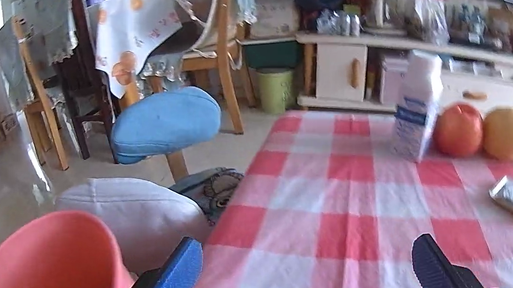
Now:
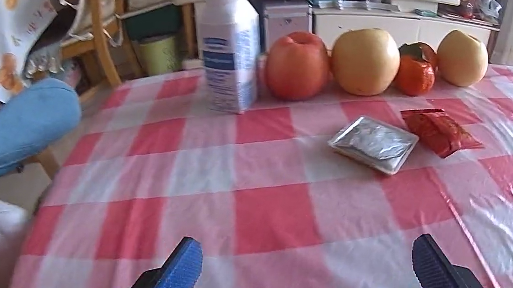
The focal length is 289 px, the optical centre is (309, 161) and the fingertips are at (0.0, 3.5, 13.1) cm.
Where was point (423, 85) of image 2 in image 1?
out of view
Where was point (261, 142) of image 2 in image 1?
[439, 186]
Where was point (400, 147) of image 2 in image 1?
out of view
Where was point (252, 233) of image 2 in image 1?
[450, 249]
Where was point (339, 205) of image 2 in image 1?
[499, 237]
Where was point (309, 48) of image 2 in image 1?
[474, 118]
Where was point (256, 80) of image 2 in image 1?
[430, 137]
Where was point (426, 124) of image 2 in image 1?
out of view
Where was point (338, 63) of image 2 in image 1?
[489, 133]
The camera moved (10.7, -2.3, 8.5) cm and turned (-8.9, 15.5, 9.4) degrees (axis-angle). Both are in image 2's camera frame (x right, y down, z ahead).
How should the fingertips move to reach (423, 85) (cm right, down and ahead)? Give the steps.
Same point in image 1: out of view, so can't triangulate
Depth by eye ≈ 31.6 cm
Right of the camera ≈ 13.5 cm
Down from the camera ≈ -9.1 cm
Offset = (right, down, depth) − fingertips = (13.5, -9.1, 31.6) − (0.0, 3.5, 13.1) = (13.5, -12.6, 18.5) cm
Between the fingers? no
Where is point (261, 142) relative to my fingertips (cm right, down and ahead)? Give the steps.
Same point in image 1: (439, 186)
Lens distortion: too large to triangulate
Depth by eye ≈ 25.9 cm
Right of the camera = (x − centre x) × depth / focal length = (261 − 309) × 25.9 / 289 = -4.3 cm
Down from the camera = (y − centre y) × depth / focal length = (142 − 161) × 25.9 / 289 = -1.7 cm
Offset = (right, down, depth) − fingertips = (-4.3, -1.7, 25.9) − (0.0, 3.5, 13.1) = (-4.3, -5.2, 12.8) cm
Between the fingers? no
